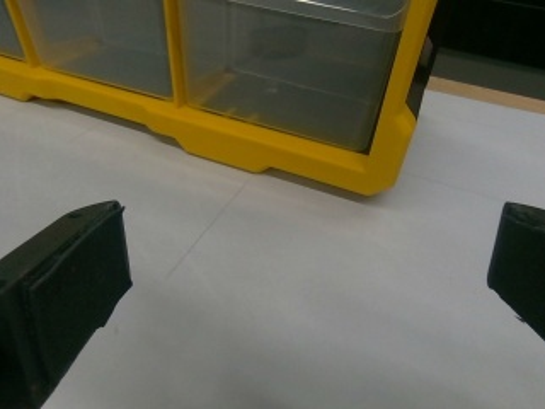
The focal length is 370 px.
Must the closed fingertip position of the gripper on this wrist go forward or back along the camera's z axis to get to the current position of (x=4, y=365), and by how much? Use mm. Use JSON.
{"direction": "back", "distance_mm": 55}

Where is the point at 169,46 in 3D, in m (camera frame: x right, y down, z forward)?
(-0.056, -0.086, 0.203)

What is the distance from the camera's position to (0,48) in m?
0.263

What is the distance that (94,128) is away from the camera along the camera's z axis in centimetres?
25.1

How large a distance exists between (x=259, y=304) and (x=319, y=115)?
102 millimetres

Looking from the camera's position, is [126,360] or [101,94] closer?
[126,360]

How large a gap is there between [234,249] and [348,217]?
2.57 inches

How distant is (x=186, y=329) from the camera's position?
14.5 cm

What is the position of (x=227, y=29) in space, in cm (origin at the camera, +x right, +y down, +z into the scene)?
(-2.3, -8.8, 18.7)

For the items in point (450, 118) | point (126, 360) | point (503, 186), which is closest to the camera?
point (126, 360)

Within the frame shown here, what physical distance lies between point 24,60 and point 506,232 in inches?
12.18

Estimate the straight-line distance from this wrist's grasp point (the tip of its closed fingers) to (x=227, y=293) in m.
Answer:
0.064

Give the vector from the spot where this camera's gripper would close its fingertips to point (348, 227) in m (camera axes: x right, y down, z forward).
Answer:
(0.030, 0.006, 0.083)

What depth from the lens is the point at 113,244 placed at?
7.9 centimetres

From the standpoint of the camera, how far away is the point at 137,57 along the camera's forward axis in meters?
0.220

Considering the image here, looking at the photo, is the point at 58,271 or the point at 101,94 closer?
the point at 58,271

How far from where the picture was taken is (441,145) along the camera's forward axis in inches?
10.47

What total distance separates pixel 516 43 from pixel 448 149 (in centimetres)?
132.2

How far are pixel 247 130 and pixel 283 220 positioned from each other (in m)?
0.057

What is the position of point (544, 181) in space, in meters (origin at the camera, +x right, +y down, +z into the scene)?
(0.178, -0.015, 0.238)

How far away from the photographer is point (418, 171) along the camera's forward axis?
0.784 ft

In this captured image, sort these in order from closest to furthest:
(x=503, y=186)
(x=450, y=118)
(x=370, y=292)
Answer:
(x=370, y=292)
(x=503, y=186)
(x=450, y=118)

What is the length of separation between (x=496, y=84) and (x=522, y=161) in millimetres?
1325

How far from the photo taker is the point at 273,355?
140 mm

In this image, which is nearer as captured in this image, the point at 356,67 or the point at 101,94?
the point at 356,67

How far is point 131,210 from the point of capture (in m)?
0.194

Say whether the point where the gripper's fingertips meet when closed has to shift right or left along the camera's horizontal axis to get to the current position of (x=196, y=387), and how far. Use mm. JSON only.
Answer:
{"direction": "left", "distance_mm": 37}
